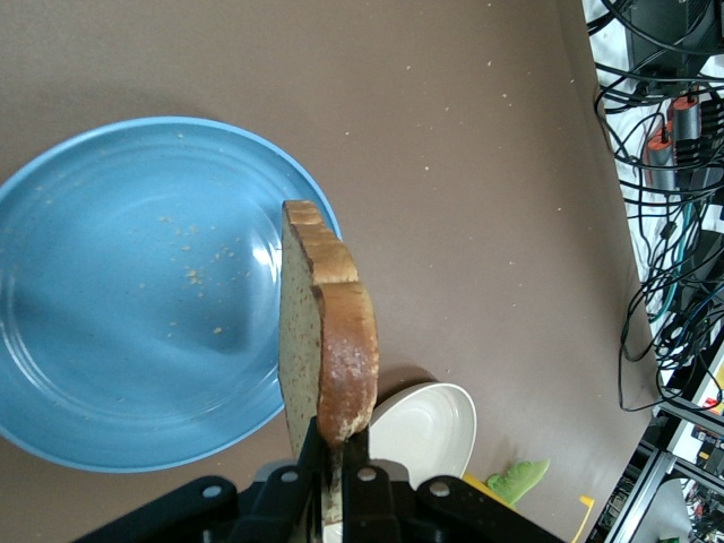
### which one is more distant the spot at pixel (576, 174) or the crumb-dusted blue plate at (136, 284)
the spot at pixel (576, 174)

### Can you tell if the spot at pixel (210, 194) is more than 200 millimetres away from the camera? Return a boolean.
true

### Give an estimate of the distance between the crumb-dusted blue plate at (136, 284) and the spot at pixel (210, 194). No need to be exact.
62 millimetres

